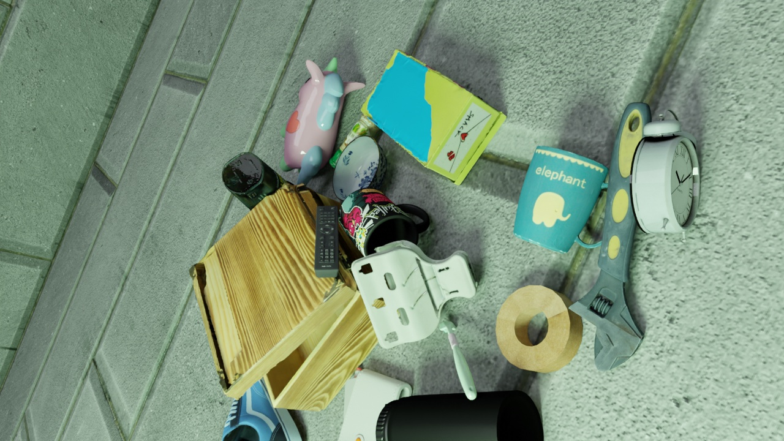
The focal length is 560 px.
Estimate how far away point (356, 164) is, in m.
0.903
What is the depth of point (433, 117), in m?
0.797
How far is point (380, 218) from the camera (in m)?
0.762
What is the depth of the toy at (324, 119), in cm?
103.0
